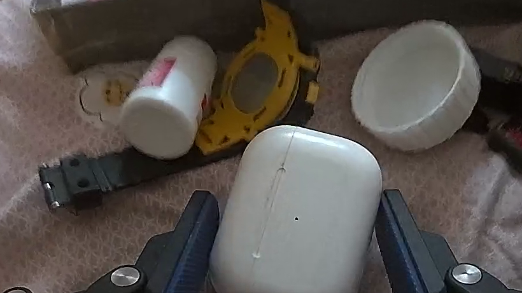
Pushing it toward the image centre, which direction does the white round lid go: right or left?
left
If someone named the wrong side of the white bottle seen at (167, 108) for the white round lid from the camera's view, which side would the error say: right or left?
left
